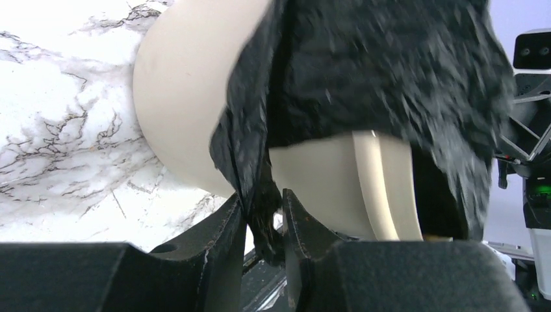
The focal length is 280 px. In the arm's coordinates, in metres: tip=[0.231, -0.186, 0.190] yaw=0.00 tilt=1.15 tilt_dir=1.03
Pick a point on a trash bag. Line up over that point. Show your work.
Trash bag: at (387, 66)
Going straight down, the gripper lands at: (264, 194)
Gap right in the picture ≈ -0.012 m (as if seen from straight overhead; perspective puts the point's pixel right of the landing spot)
Gap up in the picture ≈ 0.049 m
Picture right, in the arm's axes = (cos(yaw), sin(yaw)) = (cos(0.00), sin(0.00)) = (1.000, 0.000)
Picture up, in the arm's axes = (-sin(yaw), cos(yaw)) = (0.000, 1.000)
Move = gap right × picture right + gap up × picture up = -0.012 × (1.000, 0.000) + 0.049 × (0.000, 1.000) = (-0.012, 0.049) m
New position = tip + move = (0.231, -0.186) + (-0.012, 0.049) = (0.219, -0.137) m
Length of the move = √((-0.012)² + 0.049²) = 0.050 m
Lined up already (within 0.02 m)? 0.050 ≥ 0.02, so no
